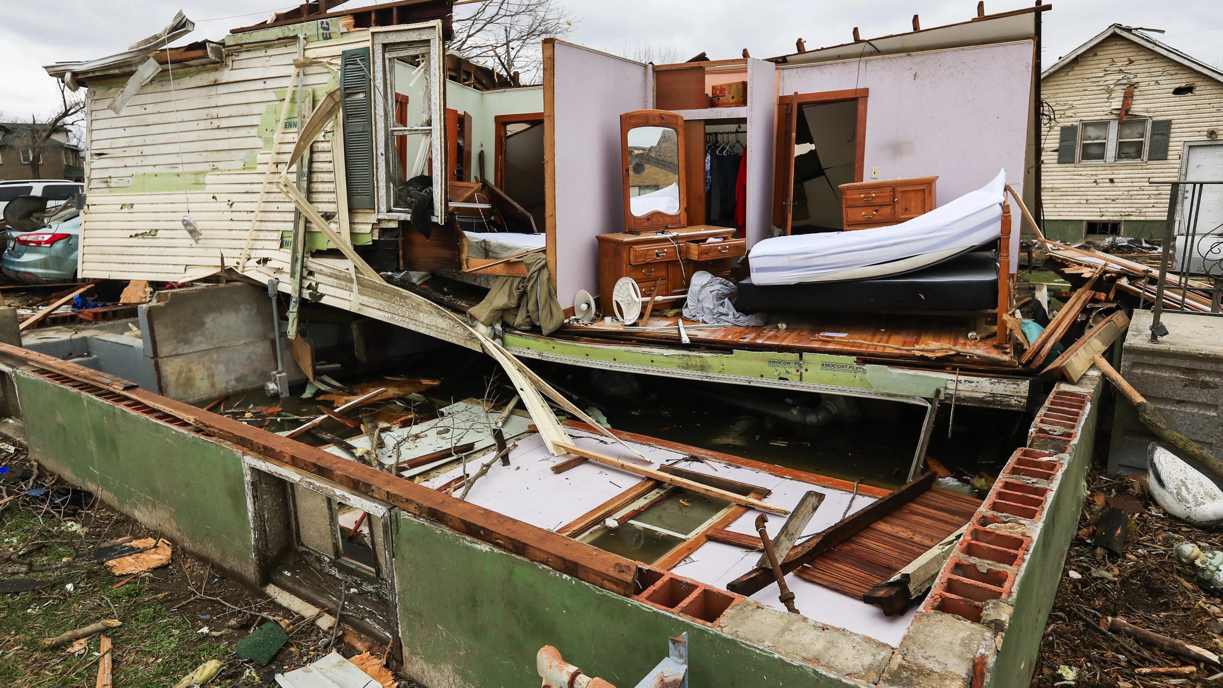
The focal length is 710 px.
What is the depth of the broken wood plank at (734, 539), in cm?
386.1
